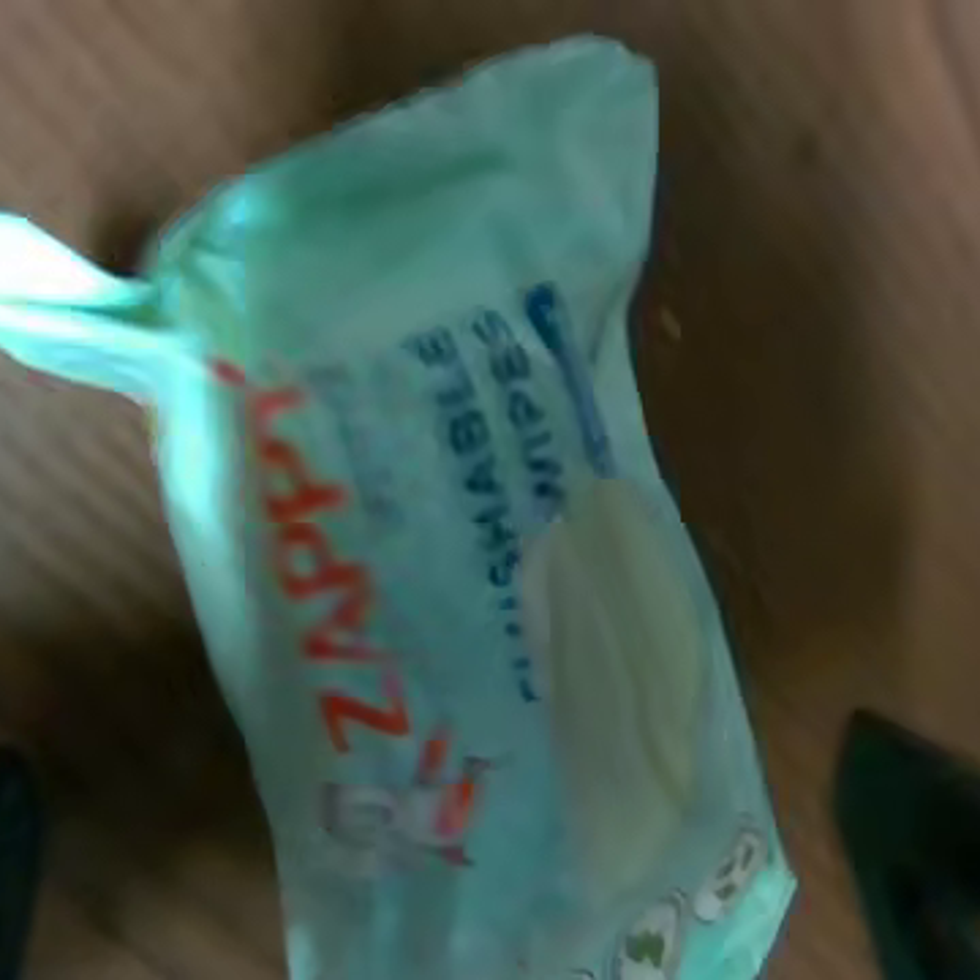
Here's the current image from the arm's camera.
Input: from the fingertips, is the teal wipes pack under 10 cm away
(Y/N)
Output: Y.
